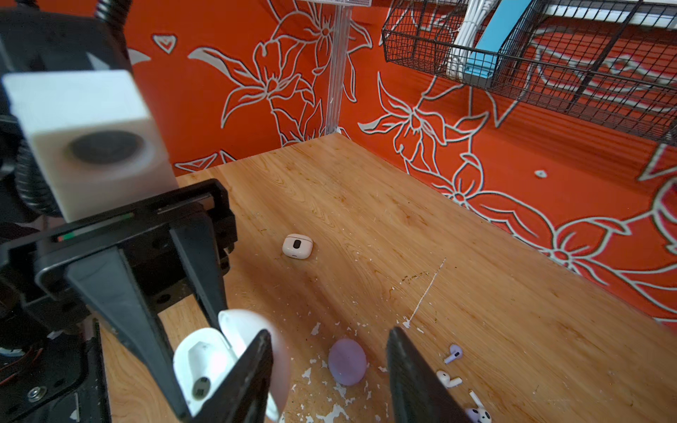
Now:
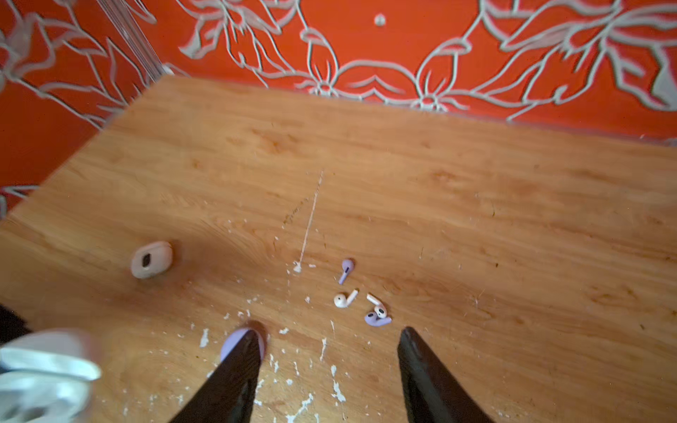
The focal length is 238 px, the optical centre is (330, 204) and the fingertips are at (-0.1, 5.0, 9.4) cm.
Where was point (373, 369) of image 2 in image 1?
out of view
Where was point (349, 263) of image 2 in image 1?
[459, 350]
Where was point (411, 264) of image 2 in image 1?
[522, 393]
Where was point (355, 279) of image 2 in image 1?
[460, 369]
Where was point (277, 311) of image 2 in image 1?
[381, 348]
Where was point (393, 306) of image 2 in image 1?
[497, 421]
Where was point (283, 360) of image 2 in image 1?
[376, 394]
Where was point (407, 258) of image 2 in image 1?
[519, 384]
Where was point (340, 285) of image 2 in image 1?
[443, 364]
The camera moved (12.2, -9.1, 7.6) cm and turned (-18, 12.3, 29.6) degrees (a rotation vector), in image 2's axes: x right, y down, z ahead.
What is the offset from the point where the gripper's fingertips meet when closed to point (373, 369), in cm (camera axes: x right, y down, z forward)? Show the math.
In image 1: out of view, so can't triangulate
Depth ~ 26.8 cm
Right of the camera ~ 4.9 cm
Down from the camera ~ 17.5 cm
Offset = (right, down, depth) - fingertips = (4.9, 17.5, 26.8) - (-0.1, 5.0, 9.4) = (5.0, 12.5, 17.4) cm
Would closing now pinch that exact spot? no
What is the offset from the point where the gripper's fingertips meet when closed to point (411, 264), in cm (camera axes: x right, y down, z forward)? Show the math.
In image 1: (522, 393)
Lens distortion: small, but non-square pixels can throw off triangulation
Depth ~ 32.7 cm
Right of the camera ~ 11.1 cm
Down from the camera ~ 7.7 cm
Offset = (right, down, depth) - fingertips = (11.1, 7.7, 32.7) - (-0.1, 5.0, 9.4) = (11.2, 2.7, 23.3) cm
Would closing now pinch that exact spot? no
